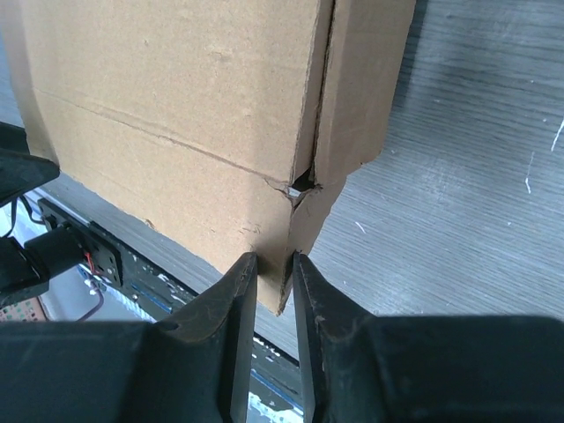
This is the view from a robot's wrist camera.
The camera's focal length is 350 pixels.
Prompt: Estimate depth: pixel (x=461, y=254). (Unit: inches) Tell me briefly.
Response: From where the picture was taken, pixel (x=461, y=254) is about 7.8 in away.

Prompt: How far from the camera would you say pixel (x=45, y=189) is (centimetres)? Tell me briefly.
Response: Relative to the camera, pixel (x=45, y=189) sits at a depth of 52.9 cm.

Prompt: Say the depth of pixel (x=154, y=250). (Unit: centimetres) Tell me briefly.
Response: Seen from the camera, pixel (x=154, y=250) lies at a depth of 41.1 cm.

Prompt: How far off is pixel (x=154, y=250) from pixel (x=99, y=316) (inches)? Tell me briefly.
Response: The estimated distance from pixel (x=154, y=250) to pixel (x=99, y=316) is 12.7 in.

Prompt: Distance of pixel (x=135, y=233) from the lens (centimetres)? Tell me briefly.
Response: The camera is separated from pixel (x=135, y=233) by 42.0 cm.

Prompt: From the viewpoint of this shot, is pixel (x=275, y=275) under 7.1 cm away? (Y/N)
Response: N

